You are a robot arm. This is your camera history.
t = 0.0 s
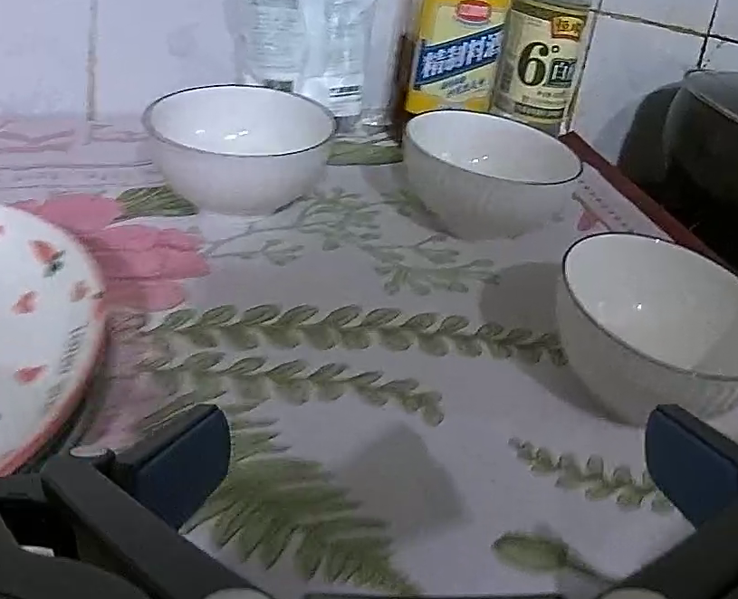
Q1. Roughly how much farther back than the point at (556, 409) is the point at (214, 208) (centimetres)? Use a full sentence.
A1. The distance from the camera to the point at (214, 208) minus the distance to the point at (556, 409) comes out to 8.0 centimeters.

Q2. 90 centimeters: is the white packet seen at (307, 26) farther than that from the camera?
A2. nope

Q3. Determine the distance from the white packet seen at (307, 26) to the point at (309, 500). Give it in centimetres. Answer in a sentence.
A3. The point at (309, 500) lies at a distance from the white packet seen at (307, 26) of about 36.6 centimeters.

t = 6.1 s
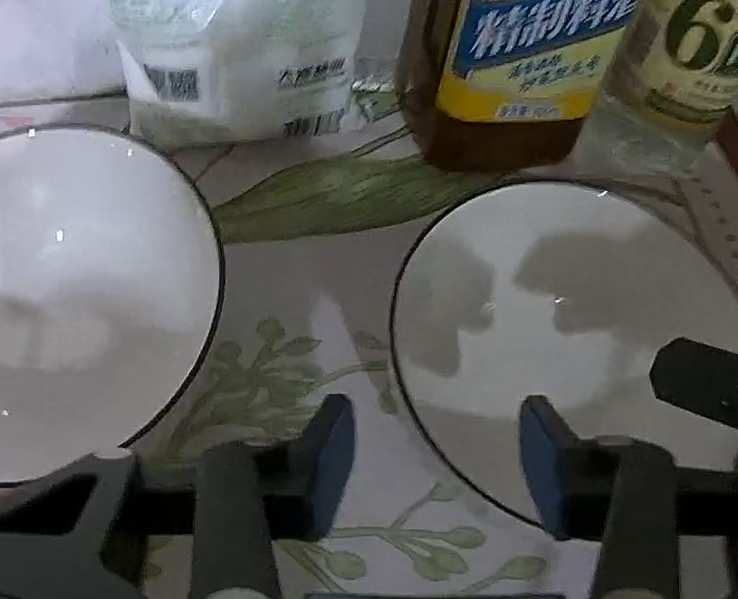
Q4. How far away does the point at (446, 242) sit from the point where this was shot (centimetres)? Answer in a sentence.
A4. The distance between the lens and the point at (446, 242) is 19.8 centimeters.

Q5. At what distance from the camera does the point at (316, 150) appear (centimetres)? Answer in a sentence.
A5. Seen from the camera, the point at (316, 150) lies at a depth of 28.2 centimeters.

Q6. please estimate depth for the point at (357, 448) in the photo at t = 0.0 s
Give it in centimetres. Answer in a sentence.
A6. The z-distance from the camera to the point at (357, 448) in the photo at t = 0.0 s is 27.7 centimeters.

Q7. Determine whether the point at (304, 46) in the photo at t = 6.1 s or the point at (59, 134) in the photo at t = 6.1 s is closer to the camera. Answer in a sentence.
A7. Of the two, the point at (304, 46) in the photo at t = 6.1 s and the point at (59, 134) in the photo at t = 6.1 s, the one nearest the camera is the point at (59, 134) in the photo at t = 6.1 s.

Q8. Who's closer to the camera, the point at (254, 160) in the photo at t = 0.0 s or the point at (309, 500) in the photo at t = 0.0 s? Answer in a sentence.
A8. In the depth comparison of the point at (254, 160) in the photo at t = 0.0 s and the point at (309, 500) in the photo at t = 0.0 s, the closer one is the point at (309, 500) in the photo at t = 0.0 s.

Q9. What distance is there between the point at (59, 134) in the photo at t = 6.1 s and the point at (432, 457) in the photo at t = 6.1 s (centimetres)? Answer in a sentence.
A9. In the real scene, the point at (59, 134) in the photo at t = 6.1 s and the point at (432, 457) in the photo at t = 6.1 s are separated by 16.1 centimeters, point to point.

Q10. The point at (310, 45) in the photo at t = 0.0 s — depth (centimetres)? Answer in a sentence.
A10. From the look of it, the point at (310, 45) in the photo at t = 0.0 s is 48.8 centimeters from the camera.

